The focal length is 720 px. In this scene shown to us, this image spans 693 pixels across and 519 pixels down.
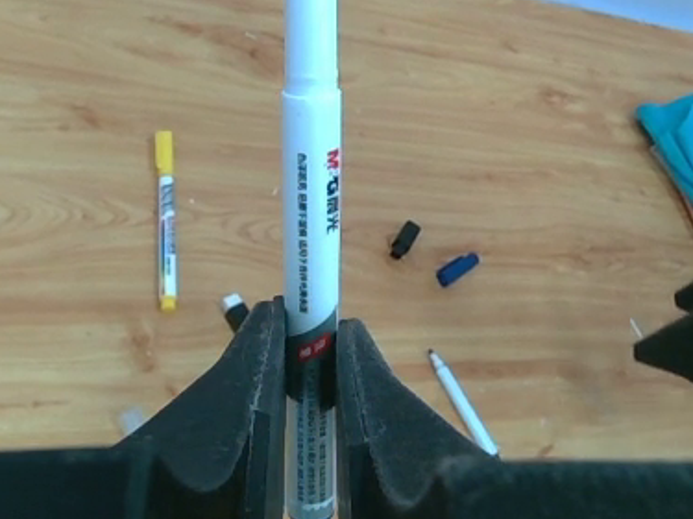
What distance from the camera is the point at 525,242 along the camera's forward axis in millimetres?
609

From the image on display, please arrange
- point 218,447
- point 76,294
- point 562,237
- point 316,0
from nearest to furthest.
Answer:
1. point 218,447
2. point 316,0
3. point 76,294
4. point 562,237

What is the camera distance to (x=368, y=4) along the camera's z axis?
2.280 ft

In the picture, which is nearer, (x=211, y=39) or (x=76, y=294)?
(x=76, y=294)

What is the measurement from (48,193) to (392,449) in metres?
0.44

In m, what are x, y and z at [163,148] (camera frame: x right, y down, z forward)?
(-0.130, -0.079, 0.506)

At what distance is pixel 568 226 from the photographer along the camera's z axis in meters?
0.64

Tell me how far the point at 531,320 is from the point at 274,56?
0.30m

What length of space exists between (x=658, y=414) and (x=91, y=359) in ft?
1.39

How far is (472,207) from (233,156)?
0.20 meters

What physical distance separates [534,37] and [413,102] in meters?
0.21

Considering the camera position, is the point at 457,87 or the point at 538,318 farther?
the point at 457,87

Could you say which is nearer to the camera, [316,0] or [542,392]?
[316,0]

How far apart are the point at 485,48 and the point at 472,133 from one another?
0.414 ft

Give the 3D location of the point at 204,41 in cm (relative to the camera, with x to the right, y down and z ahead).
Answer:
(-11.8, -18.1, 58.7)

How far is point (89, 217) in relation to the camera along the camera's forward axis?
468mm

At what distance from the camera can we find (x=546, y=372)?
548 millimetres

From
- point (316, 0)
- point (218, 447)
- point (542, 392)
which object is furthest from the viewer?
point (542, 392)

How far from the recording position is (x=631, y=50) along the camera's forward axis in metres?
0.83

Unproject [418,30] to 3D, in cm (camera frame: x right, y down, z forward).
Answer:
(7.0, -22.5, 70.3)

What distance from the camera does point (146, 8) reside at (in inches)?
22.90

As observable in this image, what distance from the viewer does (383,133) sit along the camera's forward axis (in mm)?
611

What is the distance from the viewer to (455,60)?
2.295 feet
